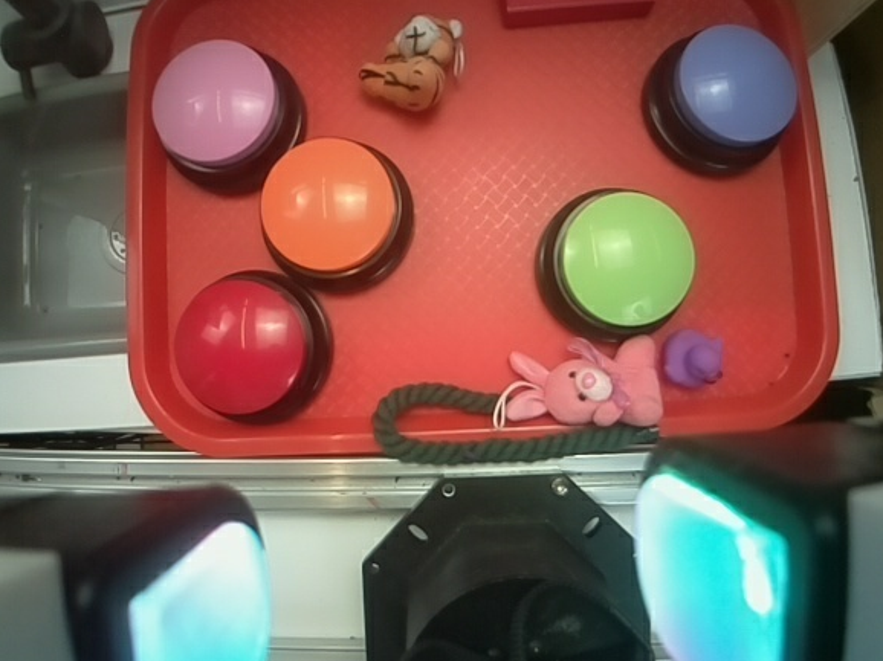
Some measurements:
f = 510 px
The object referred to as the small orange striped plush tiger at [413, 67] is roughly 6.2cm long.
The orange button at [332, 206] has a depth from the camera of 26.1cm.
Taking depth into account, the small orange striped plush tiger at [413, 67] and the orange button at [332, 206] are 8.8cm apart.
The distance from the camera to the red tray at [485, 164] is 29.4cm.
